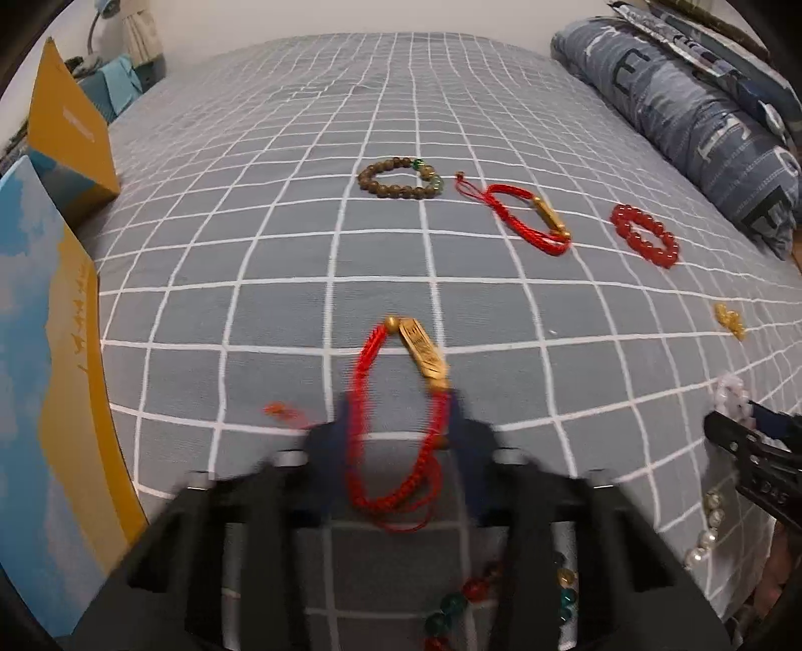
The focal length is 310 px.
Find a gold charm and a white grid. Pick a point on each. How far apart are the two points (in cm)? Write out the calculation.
Gold charm: at (432, 367), depth ≈ 12.6 cm
White grid: at (496, 109), depth ≈ 36.9 cm
Difference in the image plane ≈ 38.0 cm
Depth difference = 36.9 − 12.6 = 24.3 cm
Straight-line distance = √(difference in the image plane² + depth difference²) = √(38.0² + 24.3²) = 45.1 cm
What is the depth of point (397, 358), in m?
0.130
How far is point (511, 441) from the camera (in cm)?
11.2
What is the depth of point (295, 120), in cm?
29.8
